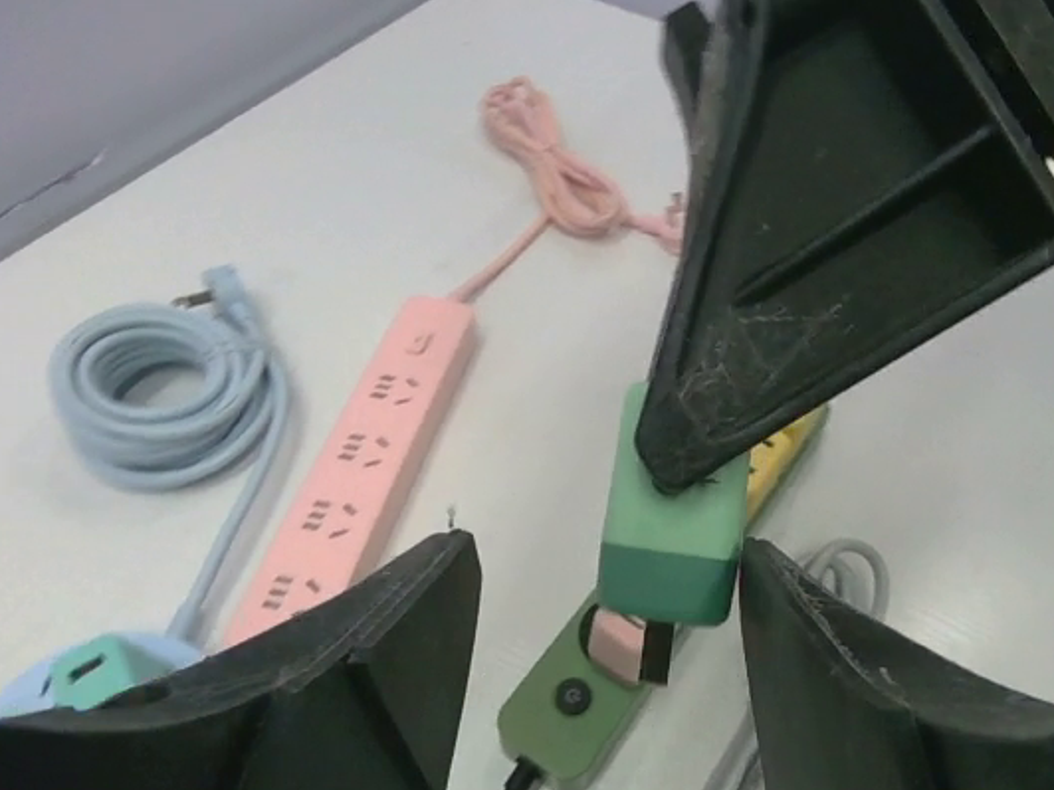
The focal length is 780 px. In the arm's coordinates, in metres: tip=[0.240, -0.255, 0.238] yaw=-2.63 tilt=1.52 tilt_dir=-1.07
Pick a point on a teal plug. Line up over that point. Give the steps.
Teal plug: at (102, 668)
Spot straight below the gripper: (605, 546)
Offset right in the image ≈ -0.182 m
Offset up in the image ≈ 0.028 m, after correcting for the viewing angle (in raw pixels, the point is below the landing spot)
Image right, in the arm's axes = (cos(yaw), sin(yaw)) = (cos(-2.63), sin(-2.63)) = (-0.872, -0.490)
Image up, in the arm's axes = (-sin(yaw), cos(yaw)) = (0.490, -0.872)
Move = offset right × image right + offset up × image up = -0.182 × (-0.872, -0.490) + 0.028 × (0.490, -0.872) = (0.172, 0.065) m
Target = tip + move = (0.240, -0.255) + (0.172, 0.065) = (0.412, -0.190) m
Length of the move = √(0.172² + 0.065²) = 0.184 m
Lined up before the move (within 0.02 m)? 0.184 ≥ 0.02, so no
